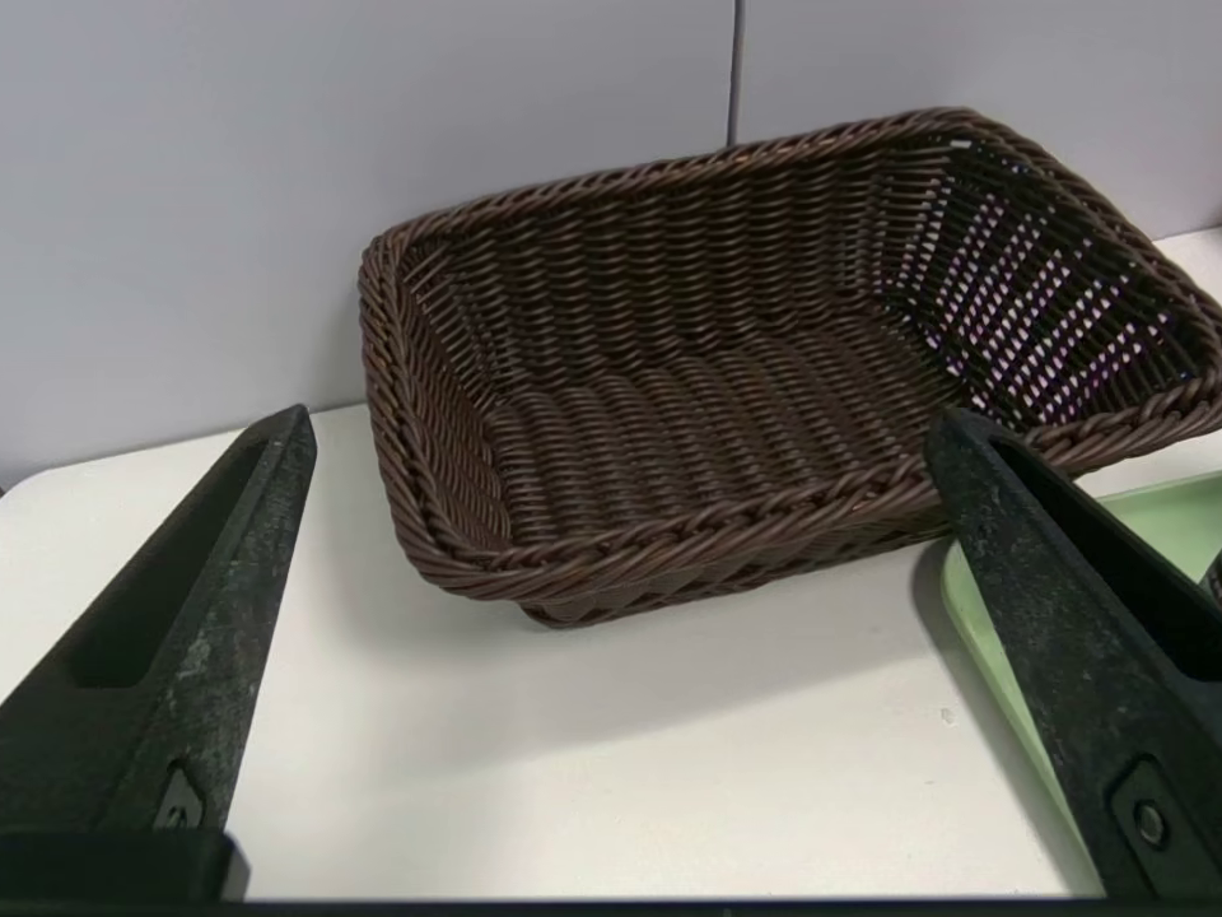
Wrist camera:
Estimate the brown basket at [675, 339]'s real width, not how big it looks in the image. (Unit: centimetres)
18.8
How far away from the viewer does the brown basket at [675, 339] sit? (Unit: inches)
16.5
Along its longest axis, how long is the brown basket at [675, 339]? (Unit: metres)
0.299
